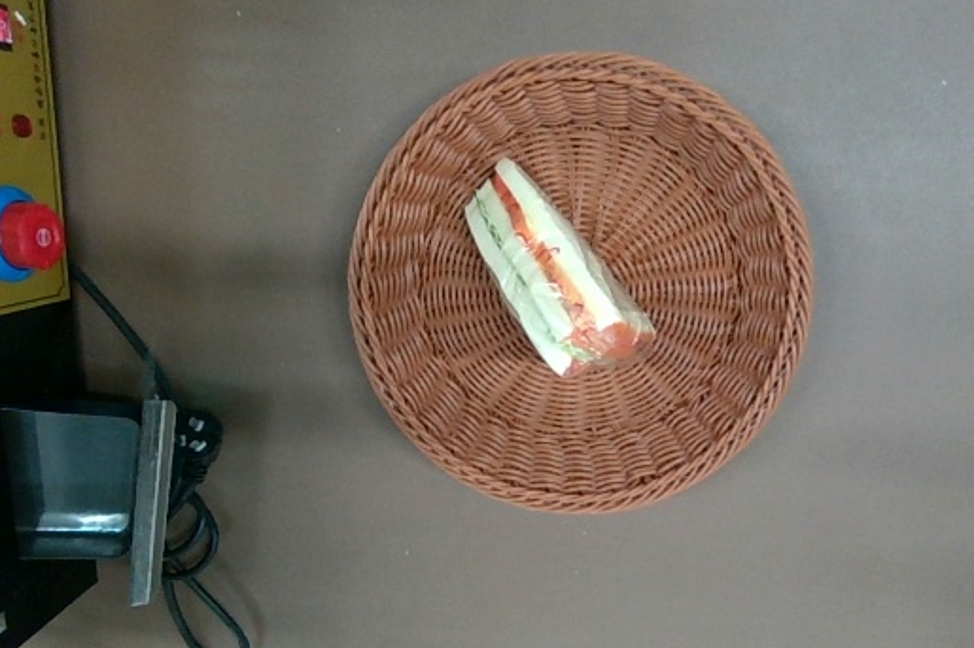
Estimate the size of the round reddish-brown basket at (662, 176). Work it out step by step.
Actual span ≈ 29.0 cm
Edge pixels: (350, 282), (810, 282)
Apparent span = 810 − 350 = 460 px
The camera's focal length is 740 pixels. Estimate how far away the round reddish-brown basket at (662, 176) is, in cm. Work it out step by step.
Distance = focal length × actual span / apparent span = 740 × 29.0 / 460 = 46.7 cm
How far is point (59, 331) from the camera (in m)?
0.510
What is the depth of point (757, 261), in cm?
48.3
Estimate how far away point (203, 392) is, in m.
0.546
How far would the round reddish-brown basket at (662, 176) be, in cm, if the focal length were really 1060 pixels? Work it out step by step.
Distance = focal length × actual span / apparent span = 1060 × 29.0 / 460 = 66.8 cm
